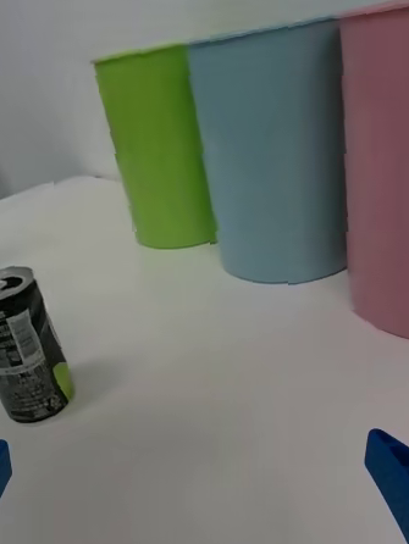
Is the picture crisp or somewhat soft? The picture is somewhat soft, with little fine detail.
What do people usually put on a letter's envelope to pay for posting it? A postage stamp
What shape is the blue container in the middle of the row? It is roughly a cylinder that narrows slightly towards the bottom.
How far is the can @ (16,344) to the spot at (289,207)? Approx. 26.2 cm.
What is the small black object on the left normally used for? Holding a drink
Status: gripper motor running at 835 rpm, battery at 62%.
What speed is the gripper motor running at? The gripper motor is running at 835 rpm.
